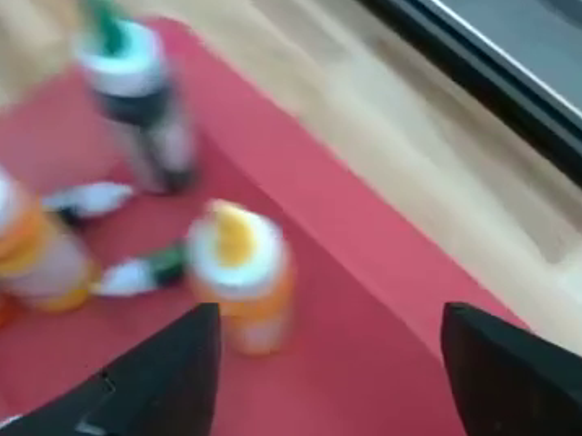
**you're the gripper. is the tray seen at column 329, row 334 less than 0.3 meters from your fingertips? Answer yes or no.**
Yes

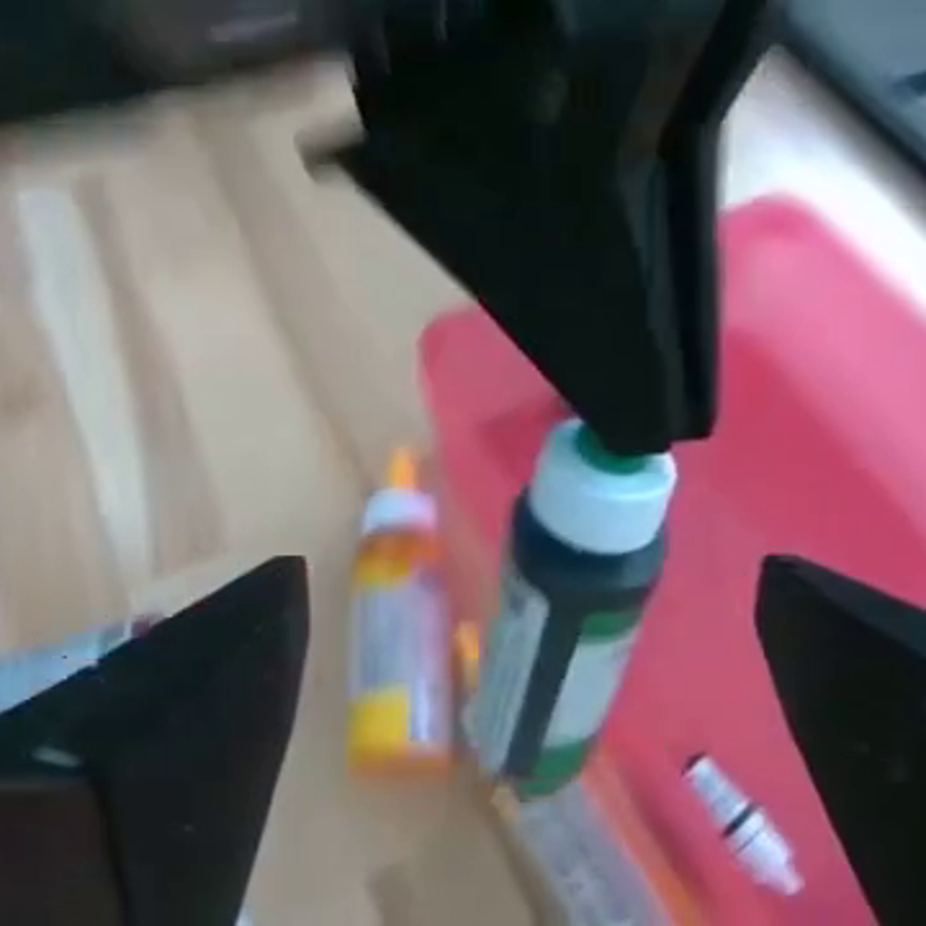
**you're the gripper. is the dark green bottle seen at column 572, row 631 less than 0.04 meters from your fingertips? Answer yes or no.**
No

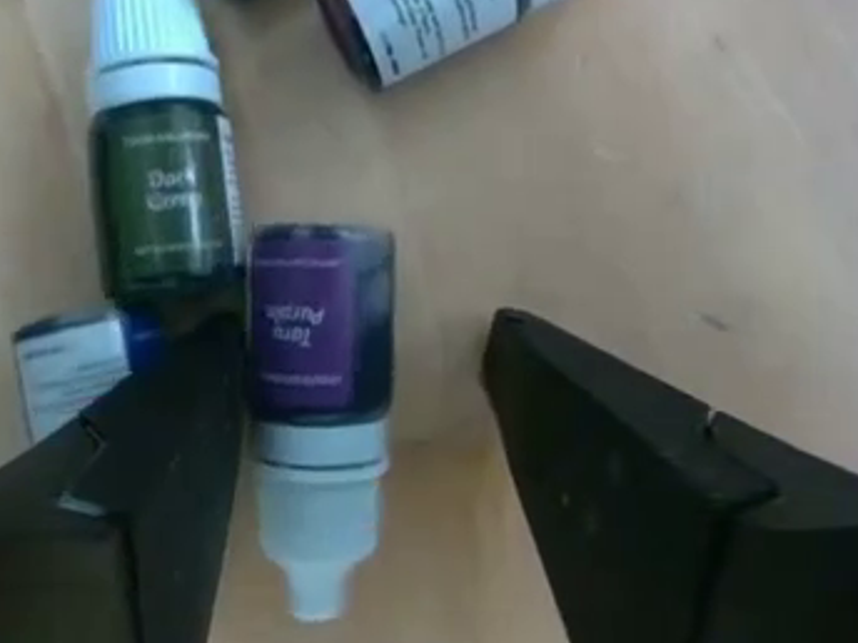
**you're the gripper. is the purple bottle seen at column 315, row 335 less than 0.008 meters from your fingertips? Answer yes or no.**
No

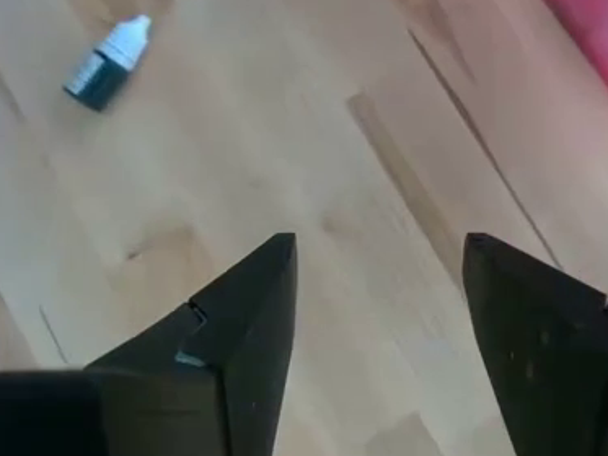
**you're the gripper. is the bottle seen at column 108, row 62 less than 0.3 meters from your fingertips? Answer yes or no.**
Yes

